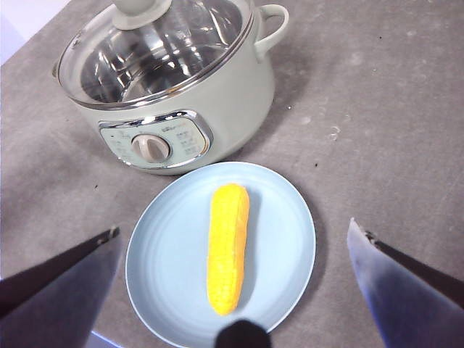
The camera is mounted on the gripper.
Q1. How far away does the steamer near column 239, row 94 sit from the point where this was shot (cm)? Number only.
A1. 35

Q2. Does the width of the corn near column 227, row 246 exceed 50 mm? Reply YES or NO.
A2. NO

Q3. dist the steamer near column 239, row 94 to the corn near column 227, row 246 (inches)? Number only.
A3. 6

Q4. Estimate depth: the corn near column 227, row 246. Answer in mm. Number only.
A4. 314

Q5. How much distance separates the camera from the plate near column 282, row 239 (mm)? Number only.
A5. 337

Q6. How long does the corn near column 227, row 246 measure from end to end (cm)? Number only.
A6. 13

